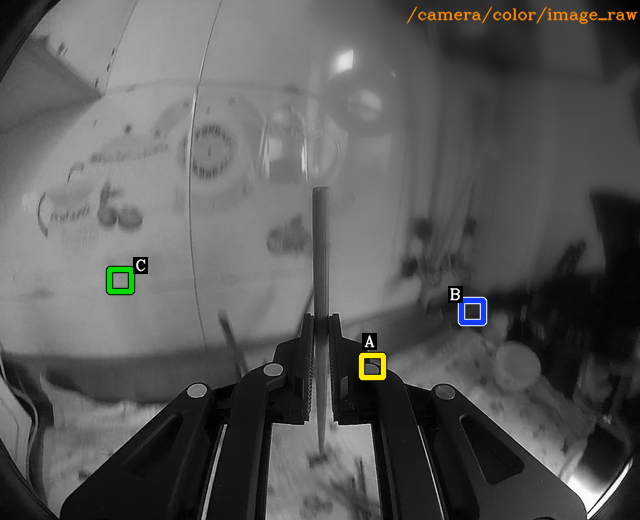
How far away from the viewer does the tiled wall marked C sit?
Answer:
approximately 237 mm
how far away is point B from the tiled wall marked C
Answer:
approximately 763 mm
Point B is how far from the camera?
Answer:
approximately 579 mm
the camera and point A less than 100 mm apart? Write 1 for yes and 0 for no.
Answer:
1
